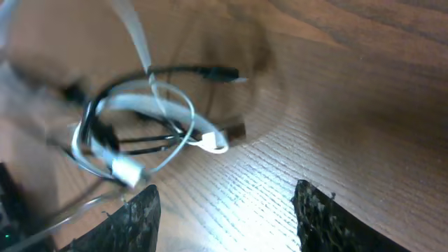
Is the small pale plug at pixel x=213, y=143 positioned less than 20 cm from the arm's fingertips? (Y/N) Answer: Y
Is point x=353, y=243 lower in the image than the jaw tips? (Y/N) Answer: Y
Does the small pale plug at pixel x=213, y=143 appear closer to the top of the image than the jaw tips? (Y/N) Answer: Y
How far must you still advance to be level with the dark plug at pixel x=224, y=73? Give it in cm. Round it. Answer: 12 cm
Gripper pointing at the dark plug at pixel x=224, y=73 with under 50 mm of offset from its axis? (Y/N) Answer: Y
